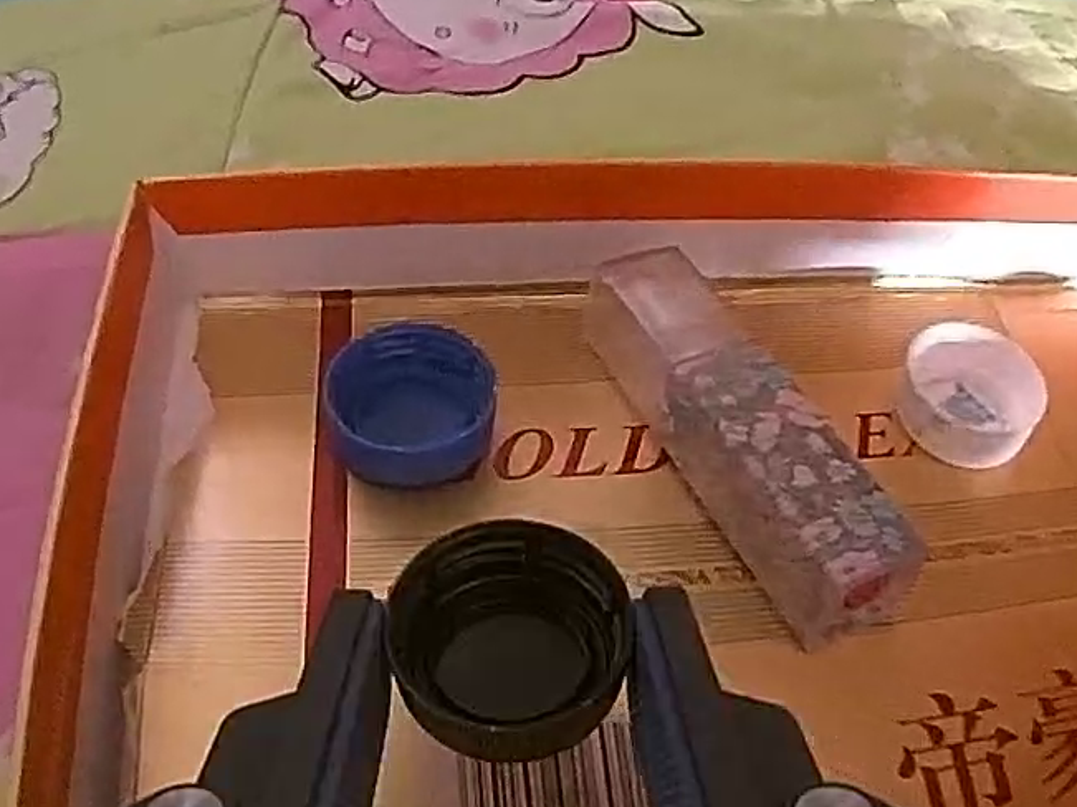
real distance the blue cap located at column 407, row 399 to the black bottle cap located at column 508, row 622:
2.5 inches
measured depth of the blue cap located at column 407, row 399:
7.1 inches
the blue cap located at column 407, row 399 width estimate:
1.2 inches
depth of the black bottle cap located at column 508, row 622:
4.9 inches
